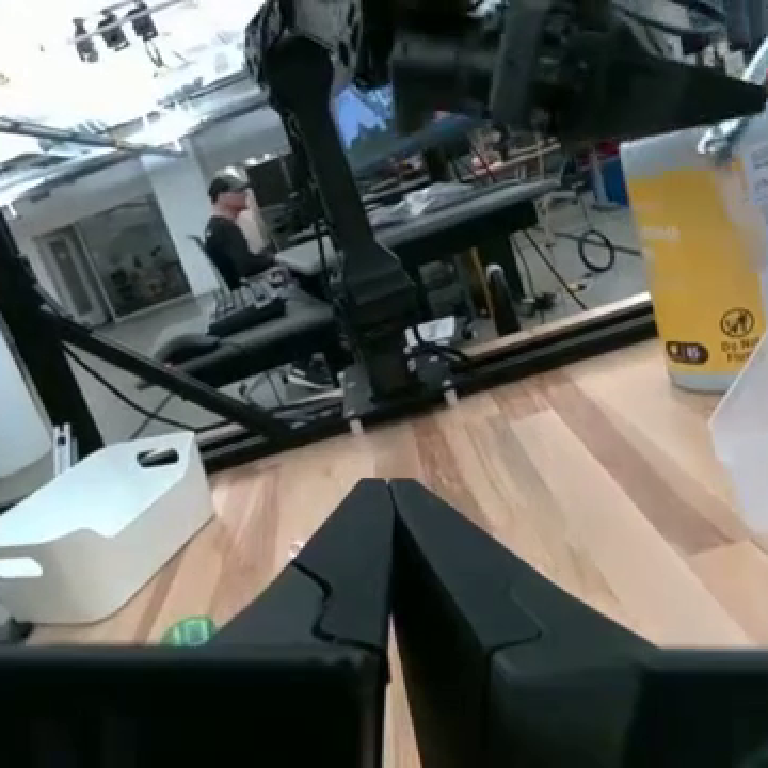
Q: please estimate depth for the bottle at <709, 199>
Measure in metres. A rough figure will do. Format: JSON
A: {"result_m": 0.51}
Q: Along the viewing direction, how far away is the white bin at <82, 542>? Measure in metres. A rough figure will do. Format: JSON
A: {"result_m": 0.54}
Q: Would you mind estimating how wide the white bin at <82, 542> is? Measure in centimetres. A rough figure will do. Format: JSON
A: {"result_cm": 21}
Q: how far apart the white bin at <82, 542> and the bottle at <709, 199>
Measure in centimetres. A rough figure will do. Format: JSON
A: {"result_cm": 54}
